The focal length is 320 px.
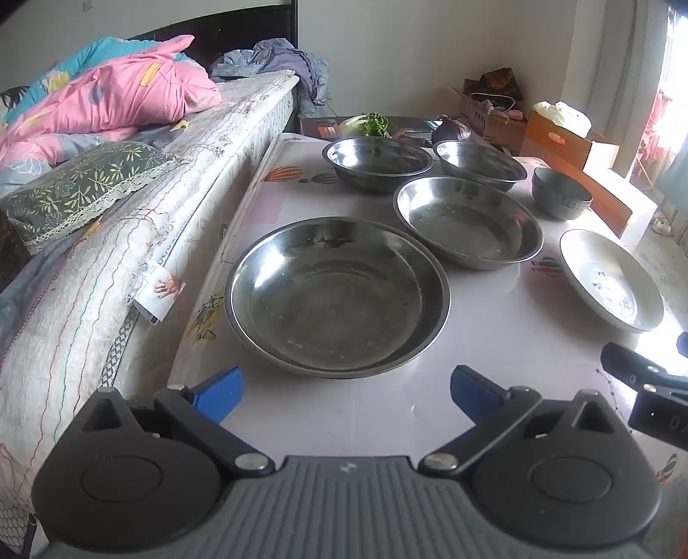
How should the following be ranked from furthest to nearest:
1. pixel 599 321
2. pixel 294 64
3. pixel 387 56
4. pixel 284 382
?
1. pixel 387 56
2. pixel 294 64
3. pixel 599 321
4. pixel 284 382

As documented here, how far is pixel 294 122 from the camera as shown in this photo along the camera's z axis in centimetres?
157.9

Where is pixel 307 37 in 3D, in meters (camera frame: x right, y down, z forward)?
(-0.216, -1.464, 1.399)

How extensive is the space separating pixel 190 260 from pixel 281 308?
8.97 inches

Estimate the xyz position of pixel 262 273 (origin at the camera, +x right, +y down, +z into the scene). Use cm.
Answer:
(-8.0, -1.8, 30.4)

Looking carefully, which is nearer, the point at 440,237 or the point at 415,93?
the point at 440,237

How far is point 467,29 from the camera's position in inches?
51.57

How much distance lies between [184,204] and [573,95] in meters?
1.757

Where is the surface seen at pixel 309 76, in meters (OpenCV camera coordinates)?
(-0.174, -1.045, 1.293)

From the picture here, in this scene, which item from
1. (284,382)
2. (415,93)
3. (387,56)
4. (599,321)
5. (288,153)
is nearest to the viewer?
(284,382)

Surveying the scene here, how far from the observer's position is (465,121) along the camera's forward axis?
1.639m

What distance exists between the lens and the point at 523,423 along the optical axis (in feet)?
0.236

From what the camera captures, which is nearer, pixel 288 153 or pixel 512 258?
pixel 512 258

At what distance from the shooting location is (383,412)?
0.228 metres

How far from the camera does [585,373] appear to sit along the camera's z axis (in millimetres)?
243

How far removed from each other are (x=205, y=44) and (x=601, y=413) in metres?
2.099

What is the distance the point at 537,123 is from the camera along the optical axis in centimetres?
92.8

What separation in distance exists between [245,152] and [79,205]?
1.511ft

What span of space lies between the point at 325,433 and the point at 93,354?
196mm

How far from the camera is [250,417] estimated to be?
0.731 ft

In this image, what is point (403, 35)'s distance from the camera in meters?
1.390

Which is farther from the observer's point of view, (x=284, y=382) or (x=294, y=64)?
(x=294, y=64)

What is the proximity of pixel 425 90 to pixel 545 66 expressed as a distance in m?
0.773
